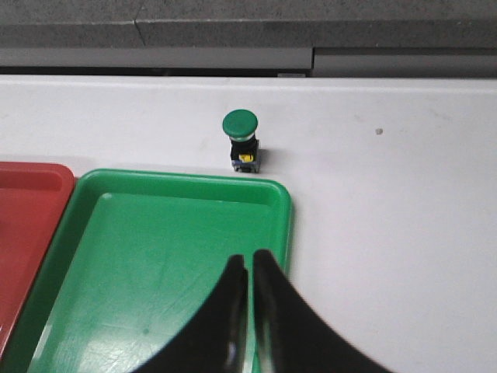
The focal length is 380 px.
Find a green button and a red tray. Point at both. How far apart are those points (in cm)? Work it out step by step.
Green button: at (241, 122), depth: about 40.3 cm
Red tray: at (35, 189), depth: about 47.7 cm
Difference across the image: about 26.6 cm
Depth difference = 47.7 - 40.3 = 7.4 cm
Total distance = sqrt(difference across the image^2 + depth difference^2) = sqrt(26.6^2 + 7.4^2) = 27.6 cm
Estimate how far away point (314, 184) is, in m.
0.441
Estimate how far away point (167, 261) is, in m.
0.410
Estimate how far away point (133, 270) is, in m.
0.409
